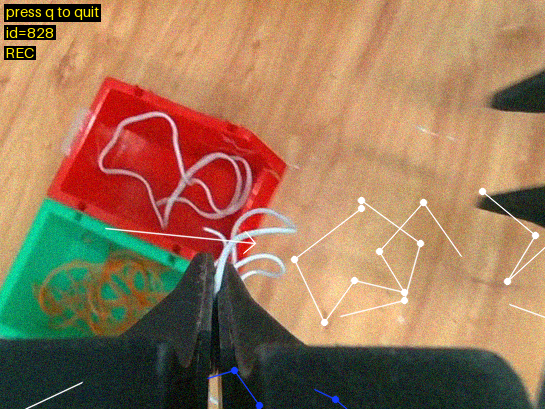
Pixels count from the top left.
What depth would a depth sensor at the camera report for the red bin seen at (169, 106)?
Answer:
37.9 centimeters
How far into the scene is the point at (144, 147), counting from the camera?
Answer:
44.6 centimeters
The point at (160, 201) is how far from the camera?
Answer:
43.2 centimeters
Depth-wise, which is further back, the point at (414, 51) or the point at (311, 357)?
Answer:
the point at (414, 51)
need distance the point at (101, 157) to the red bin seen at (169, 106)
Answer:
8.9 centimeters
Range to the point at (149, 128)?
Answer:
42.5 centimeters
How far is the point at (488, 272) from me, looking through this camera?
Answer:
45.4 centimeters
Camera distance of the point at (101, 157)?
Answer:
40.9 centimeters
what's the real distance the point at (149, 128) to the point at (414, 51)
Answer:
28.8 centimeters
